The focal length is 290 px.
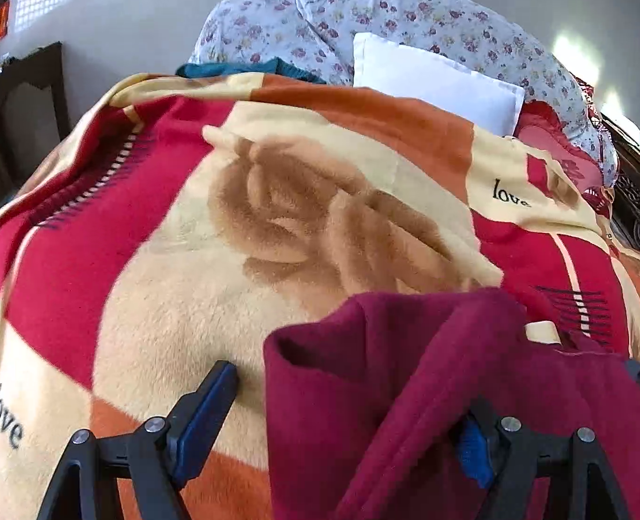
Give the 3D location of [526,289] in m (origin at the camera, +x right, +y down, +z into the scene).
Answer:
(0.175, 0.021, 0.198)

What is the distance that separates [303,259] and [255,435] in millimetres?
92

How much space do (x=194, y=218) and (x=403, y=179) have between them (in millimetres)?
161

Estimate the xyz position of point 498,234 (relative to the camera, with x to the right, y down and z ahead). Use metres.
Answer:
(0.182, -0.030, 0.255)

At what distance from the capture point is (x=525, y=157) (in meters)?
0.285

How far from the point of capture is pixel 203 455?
0.070 meters

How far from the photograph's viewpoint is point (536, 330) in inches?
6.02

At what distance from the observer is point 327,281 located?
0.146 meters

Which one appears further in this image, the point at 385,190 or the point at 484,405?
the point at 385,190

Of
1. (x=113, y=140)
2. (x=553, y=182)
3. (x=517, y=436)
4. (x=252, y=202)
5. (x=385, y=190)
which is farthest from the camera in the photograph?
(x=553, y=182)

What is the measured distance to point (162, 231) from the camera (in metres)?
0.147

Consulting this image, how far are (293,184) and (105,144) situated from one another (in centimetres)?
22.6

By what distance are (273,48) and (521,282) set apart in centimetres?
65.4

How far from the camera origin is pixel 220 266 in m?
0.139

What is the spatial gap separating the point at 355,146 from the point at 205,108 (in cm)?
14.7

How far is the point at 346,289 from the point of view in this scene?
14.4 cm

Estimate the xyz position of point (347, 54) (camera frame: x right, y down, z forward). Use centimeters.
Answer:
(5.5, -46.6, 52.9)

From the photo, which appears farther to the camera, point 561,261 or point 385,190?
point 561,261

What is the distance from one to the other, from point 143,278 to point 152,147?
0.171 m

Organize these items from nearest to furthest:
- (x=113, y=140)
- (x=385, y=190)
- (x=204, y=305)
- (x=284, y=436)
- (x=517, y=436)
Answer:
(x=517, y=436) < (x=284, y=436) < (x=204, y=305) < (x=385, y=190) < (x=113, y=140)

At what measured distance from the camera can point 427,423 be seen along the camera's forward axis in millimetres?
70

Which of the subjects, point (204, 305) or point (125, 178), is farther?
point (125, 178)

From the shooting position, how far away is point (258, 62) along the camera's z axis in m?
0.534
